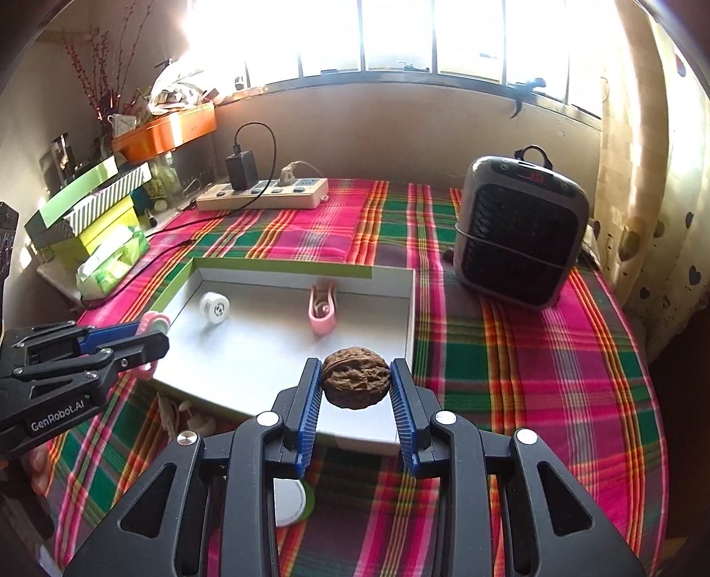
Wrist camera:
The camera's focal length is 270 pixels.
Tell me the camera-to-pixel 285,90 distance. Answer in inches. 17.8 inches
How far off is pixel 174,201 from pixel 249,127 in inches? 9.5 inches
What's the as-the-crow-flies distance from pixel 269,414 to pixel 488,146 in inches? 22.1 inches
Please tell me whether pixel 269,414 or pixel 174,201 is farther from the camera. Pixel 174,201
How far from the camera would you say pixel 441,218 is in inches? 14.6 inches
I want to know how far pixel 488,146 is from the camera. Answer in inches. 16.8 inches
